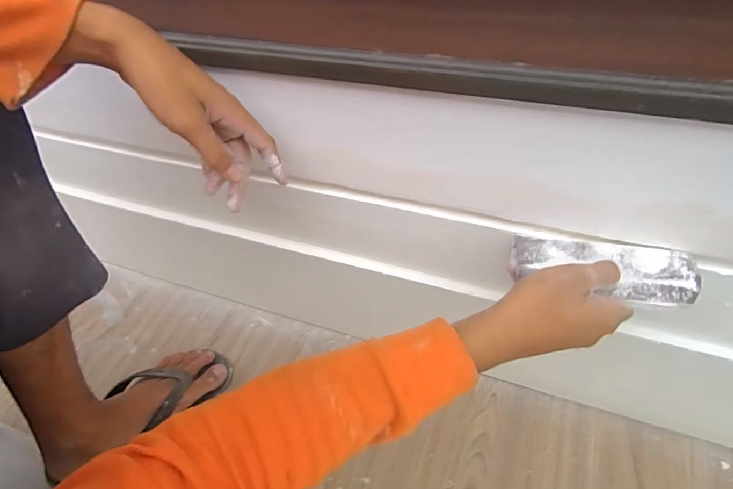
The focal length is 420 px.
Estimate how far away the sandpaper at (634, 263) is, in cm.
37.0
